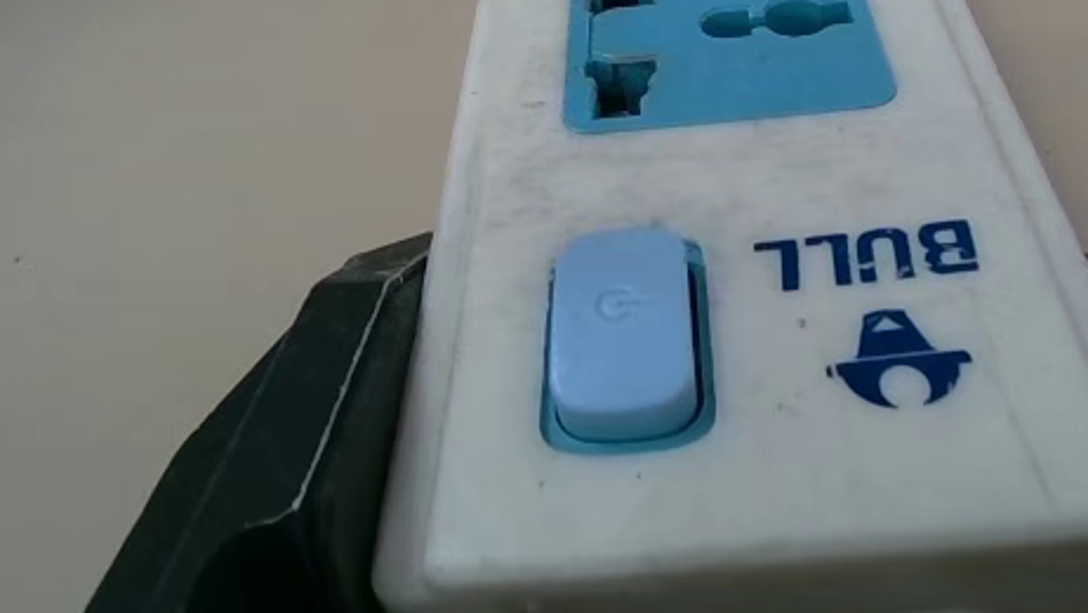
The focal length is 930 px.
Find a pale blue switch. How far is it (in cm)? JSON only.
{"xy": [622, 376], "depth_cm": 6.5}
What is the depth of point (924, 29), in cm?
9.6
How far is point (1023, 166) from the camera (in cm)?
8.0
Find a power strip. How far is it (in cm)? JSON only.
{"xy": [775, 378], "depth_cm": 6.7}
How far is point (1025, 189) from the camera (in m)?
0.078
